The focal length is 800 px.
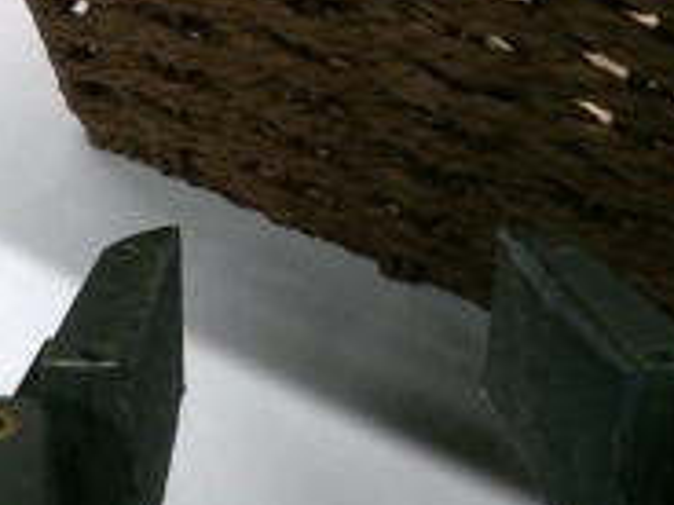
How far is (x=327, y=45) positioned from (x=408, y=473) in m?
0.078

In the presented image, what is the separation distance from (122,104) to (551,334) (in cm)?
11.5

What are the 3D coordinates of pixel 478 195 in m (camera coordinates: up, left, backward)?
(0.010, -0.024, -0.141)

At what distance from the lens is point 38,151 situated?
0.183 m

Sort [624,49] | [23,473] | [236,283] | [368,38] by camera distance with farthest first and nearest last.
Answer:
1. [236,283]
2. [368,38]
3. [624,49]
4. [23,473]

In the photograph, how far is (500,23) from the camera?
4.34 inches

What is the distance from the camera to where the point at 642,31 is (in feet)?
0.323

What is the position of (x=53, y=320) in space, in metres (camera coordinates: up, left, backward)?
(-0.014, 0.059, -0.160)

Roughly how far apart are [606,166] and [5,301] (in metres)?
0.118

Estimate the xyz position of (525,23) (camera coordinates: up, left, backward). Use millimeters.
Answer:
(31, -25, -108)

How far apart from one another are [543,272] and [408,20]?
0.158ft

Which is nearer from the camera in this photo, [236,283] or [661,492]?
[661,492]

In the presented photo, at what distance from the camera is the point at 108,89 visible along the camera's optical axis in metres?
0.169

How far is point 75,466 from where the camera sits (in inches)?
2.85

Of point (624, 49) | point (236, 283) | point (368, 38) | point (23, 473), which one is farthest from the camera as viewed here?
point (236, 283)

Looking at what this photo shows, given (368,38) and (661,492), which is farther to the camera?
(368,38)

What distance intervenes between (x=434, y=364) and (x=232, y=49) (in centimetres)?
7.2

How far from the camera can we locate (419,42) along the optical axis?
0.396ft

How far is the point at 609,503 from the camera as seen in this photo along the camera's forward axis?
76 millimetres

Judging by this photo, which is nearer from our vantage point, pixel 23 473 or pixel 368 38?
pixel 23 473

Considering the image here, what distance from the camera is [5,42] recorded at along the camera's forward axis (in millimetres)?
202

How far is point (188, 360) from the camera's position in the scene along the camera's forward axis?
0.157 meters

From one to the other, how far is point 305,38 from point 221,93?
0.028 meters
